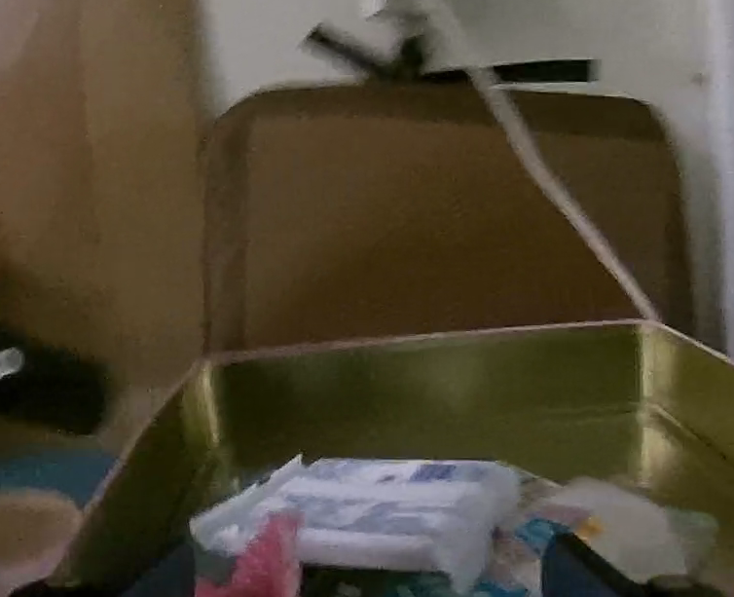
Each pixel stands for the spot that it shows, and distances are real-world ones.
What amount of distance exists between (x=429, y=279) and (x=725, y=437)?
0.243 m

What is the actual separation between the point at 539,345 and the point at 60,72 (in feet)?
1.384

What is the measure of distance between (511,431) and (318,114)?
0.265 m

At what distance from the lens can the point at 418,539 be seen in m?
0.228

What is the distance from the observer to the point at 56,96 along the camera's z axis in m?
0.530

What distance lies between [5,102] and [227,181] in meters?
0.206

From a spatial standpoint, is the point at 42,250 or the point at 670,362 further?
the point at 42,250

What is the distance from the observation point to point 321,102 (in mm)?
527

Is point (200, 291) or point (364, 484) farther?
point (200, 291)

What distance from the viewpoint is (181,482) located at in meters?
0.375

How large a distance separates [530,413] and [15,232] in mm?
429

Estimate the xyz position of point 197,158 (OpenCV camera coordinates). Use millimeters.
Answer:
(-130, -109, 542)

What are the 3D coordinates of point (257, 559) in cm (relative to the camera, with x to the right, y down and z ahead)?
(-3.1, 7.3, 19.3)

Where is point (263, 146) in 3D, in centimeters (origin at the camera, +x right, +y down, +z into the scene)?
(-7.6, -11.4, 52.8)

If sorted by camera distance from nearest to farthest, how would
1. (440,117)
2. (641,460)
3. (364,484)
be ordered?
(364,484), (641,460), (440,117)

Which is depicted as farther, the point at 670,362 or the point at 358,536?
the point at 670,362

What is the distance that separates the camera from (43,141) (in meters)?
0.536

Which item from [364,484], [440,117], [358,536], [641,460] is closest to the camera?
[358,536]

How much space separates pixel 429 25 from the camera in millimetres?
531

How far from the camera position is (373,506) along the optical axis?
25.7 centimetres

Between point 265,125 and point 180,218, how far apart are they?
98 millimetres

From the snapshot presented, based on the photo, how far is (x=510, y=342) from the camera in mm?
468

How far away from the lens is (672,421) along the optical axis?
433mm
